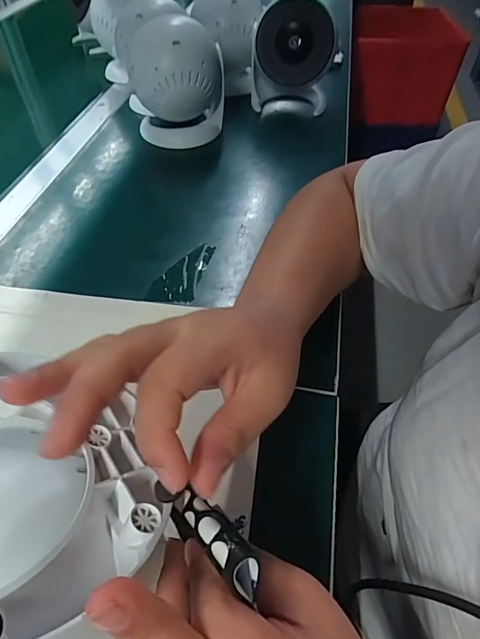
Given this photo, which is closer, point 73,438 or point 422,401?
point 73,438

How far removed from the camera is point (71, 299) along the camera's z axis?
0.37 metres

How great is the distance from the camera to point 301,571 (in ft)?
0.60

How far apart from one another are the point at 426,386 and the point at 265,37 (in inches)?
22.32

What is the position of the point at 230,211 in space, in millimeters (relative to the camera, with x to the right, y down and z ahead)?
(-11, -121, 458)

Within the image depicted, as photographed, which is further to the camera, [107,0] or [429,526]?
[107,0]

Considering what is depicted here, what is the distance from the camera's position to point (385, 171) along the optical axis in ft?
0.98

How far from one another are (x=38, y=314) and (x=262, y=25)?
1.682ft

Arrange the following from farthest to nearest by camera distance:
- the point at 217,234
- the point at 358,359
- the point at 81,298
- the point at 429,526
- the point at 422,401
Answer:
the point at 358,359, the point at 217,234, the point at 81,298, the point at 422,401, the point at 429,526

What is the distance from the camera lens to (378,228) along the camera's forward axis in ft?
0.96

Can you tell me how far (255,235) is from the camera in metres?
0.43

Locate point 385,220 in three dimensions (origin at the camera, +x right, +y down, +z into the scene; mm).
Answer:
(100, -69, 286)

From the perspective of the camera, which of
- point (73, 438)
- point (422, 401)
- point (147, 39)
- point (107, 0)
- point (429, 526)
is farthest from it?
point (107, 0)

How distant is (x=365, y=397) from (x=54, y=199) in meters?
0.71

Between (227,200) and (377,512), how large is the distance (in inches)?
13.77

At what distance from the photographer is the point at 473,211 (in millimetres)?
240

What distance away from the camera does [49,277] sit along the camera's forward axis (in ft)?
1.26

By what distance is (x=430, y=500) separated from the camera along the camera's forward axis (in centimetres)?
24.5

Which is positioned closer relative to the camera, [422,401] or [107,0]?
[422,401]

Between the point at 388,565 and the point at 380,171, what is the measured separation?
0.31 meters

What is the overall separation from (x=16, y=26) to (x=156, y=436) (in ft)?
4.18

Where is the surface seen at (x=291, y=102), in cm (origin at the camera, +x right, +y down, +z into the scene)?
(8.1, -34.2, 64.8)

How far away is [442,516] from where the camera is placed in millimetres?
237
